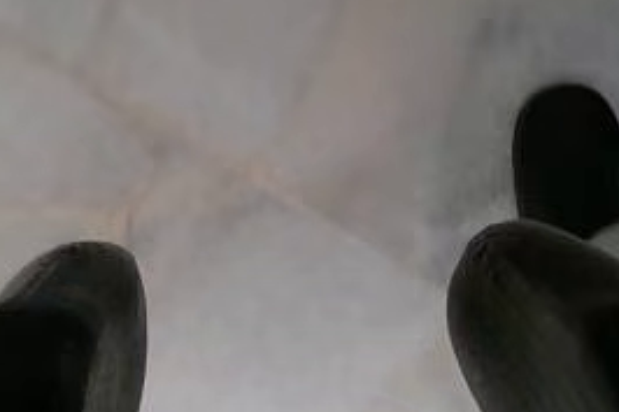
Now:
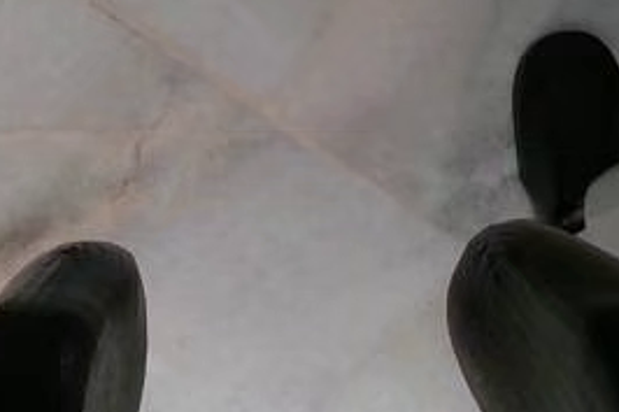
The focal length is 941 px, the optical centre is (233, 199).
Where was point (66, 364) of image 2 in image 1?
on the gripper
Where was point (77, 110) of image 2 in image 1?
[67, 185]
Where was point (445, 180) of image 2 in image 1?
[433, 234]
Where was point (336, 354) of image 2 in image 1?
[337, 409]
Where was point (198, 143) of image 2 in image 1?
[188, 211]
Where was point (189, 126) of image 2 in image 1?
[178, 196]
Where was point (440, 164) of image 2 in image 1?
[427, 219]
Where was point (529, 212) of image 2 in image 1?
hidden
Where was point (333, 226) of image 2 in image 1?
[326, 285]
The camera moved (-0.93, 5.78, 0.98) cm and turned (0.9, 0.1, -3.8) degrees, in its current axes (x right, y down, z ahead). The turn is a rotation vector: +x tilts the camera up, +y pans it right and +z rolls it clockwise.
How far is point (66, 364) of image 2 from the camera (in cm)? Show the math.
Match in image 1: it moves with the camera, so can't triangulate
Depth by eye ≈ 7.0 cm
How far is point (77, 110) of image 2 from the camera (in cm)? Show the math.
Match in image 1: (67, 185)
Lens distortion: small
With the camera's turn undone = (67, 185) rotated by (-0.9, -0.1, 3.8) degrees = (66, 189)
Disparity in y = 189 − 110 = 79 px
Pixels from centre = 189 − 199 = -10 px
Depth = (focal length × move down − pixels from centre × move ahead) ÷ disparity = (941 × 5.78 − (-10) × 0.98) ÷ 79 = (5438.98 − (-9.8)) ÷ 79 = 5448.78 ÷ 79 = 69.0 cm
